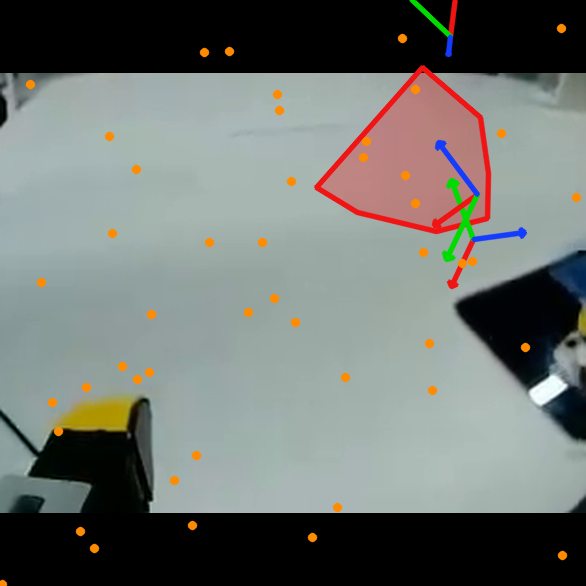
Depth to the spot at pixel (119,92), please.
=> 742 mm
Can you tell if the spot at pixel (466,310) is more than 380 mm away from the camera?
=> no
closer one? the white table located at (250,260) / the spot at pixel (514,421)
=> the spot at pixel (514,421)
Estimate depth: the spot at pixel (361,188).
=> 449 mm
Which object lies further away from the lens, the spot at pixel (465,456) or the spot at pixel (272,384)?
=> the spot at pixel (272,384)
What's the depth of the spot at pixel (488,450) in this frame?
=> 211 mm
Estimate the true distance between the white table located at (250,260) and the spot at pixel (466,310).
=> 188 mm
